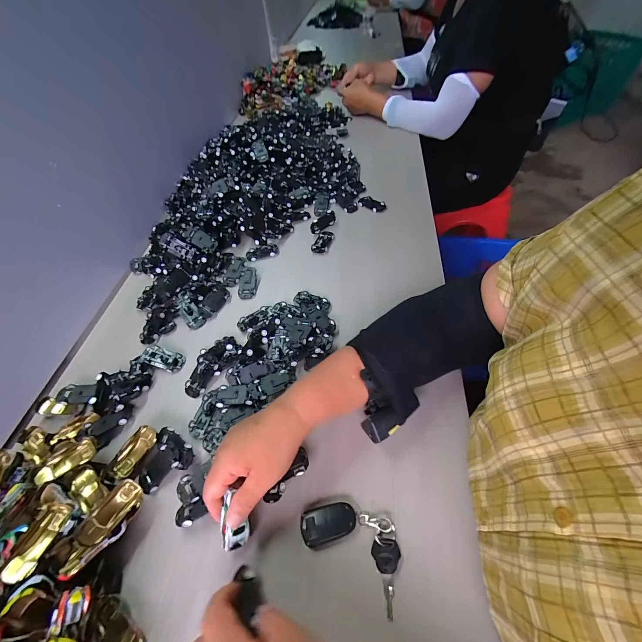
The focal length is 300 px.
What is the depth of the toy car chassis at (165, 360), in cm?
47.4
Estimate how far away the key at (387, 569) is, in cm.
29.4
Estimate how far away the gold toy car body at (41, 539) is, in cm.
29.8
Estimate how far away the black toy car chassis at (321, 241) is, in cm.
61.1
